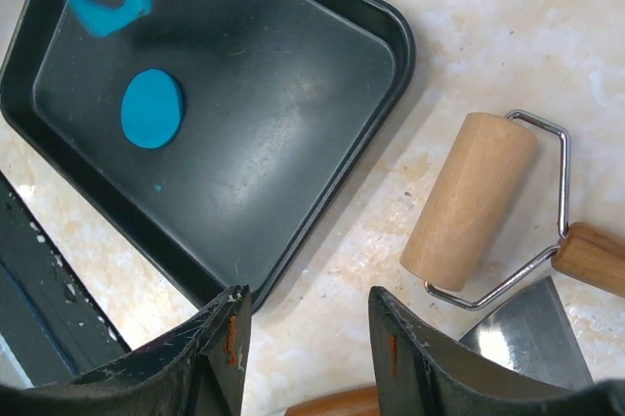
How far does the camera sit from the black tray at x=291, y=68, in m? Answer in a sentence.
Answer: Looking through the camera, the black tray at x=291, y=68 is about 0.302 m away.
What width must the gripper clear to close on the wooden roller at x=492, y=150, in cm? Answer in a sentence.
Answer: The wooden roller at x=492, y=150 is roughly 3.9 cm across.
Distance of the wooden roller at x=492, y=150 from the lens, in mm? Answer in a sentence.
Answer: The range from the camera to the wooden roller at x=492, y=150 is 218 mm.
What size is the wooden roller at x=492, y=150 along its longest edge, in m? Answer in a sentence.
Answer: In real life, the wooden roller at x=492, y=150 is about 0.093 m long.
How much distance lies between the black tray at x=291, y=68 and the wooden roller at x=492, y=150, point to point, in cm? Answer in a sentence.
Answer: Between the black tray at x=291, y=68 and the wooden roller at x=492, y=150, the distance is 15.8 cm.
